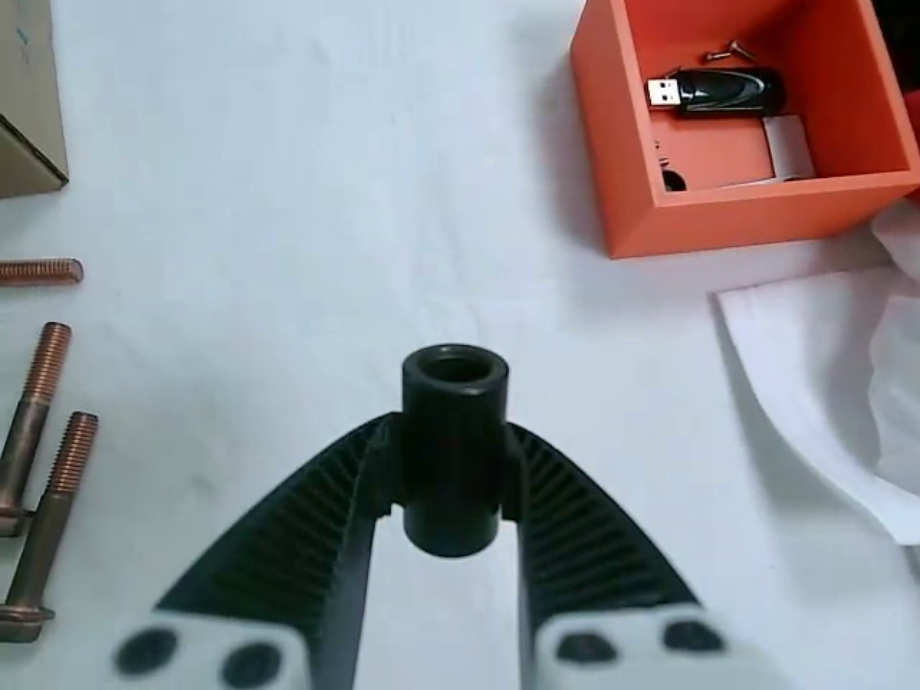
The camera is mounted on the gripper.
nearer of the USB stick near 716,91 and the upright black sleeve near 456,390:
The upright black sleeve.
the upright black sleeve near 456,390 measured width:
0.9 inches.
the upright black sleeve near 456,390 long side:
1.7 inches.
